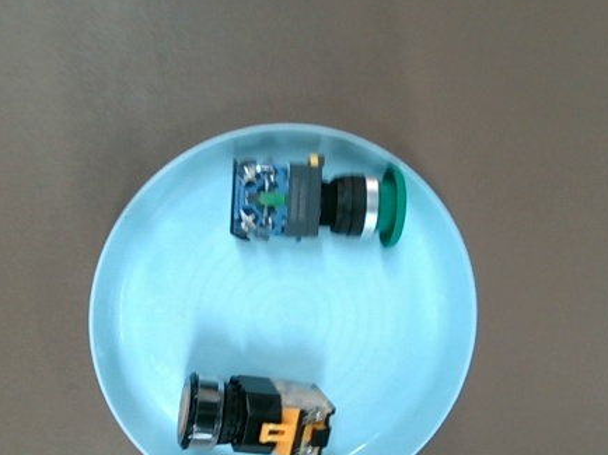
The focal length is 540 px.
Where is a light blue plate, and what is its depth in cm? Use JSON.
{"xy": [369, 321], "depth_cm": 27.8}
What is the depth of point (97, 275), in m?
0.24
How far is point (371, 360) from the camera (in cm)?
28.0
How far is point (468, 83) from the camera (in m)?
0.27
